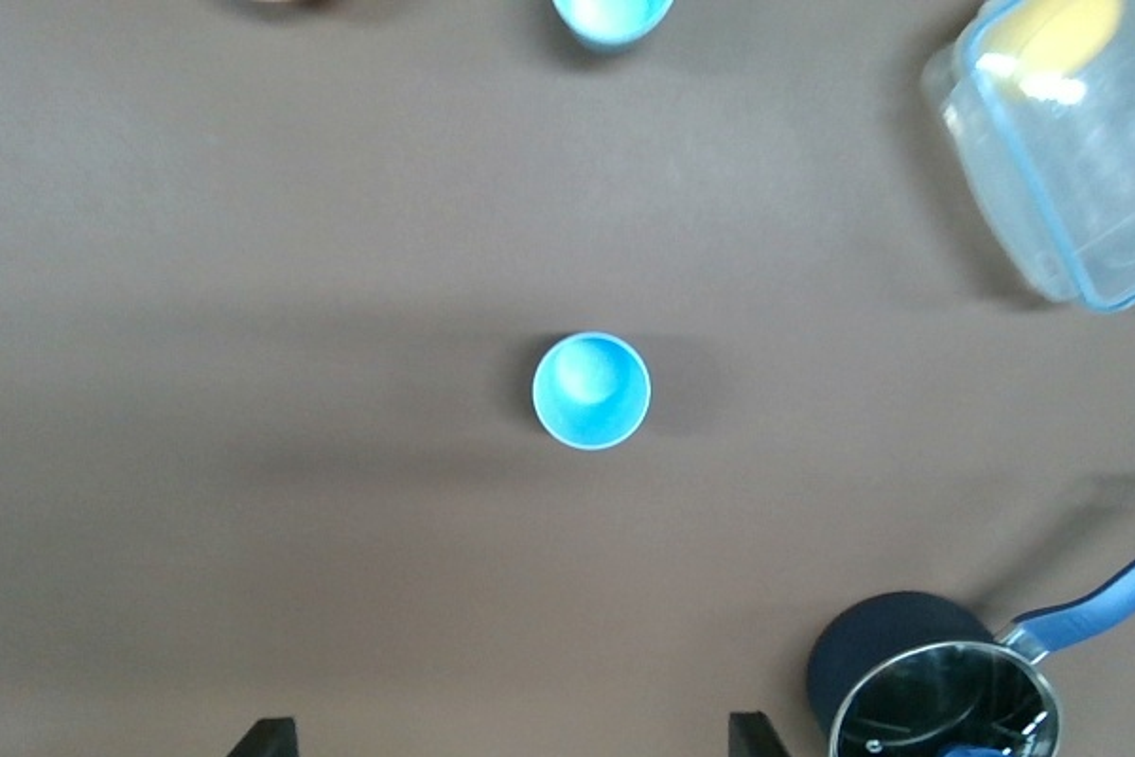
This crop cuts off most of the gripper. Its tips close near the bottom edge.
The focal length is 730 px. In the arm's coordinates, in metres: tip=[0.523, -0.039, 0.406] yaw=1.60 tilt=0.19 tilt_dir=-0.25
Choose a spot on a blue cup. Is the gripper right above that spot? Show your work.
Blue cup: at (591, 392)
Spot straight below the gripper: (572, 377)
Error right in the image ~ 0.015 m
Error up in the image ~ -0.011 m
Image right, in the arm's axes = (cos(yaw), sin(yaw)) = (cos(1.60), sin(1.60)) = (-0.029, 1.000)
Image up, in the arm's axes = (-sin(yaw), cos(yaw)) = (-1.000, -0.029)
Move = error right * image right + error up * image up = 0.015 * (-0.029, 1.000) + (-0.011) * (-1.000, -0.029) = (0.011, 0.015) m
Goal = tip + move = (0.523, -0.039) + (0.011, 0.015) = (0.534, -0.024) m
Distance to move = sqrt(0.011**2 + 0.015**2) = 0.019 m
Lined up (within 0.02 m)? 0.019 < 0.02, so yes
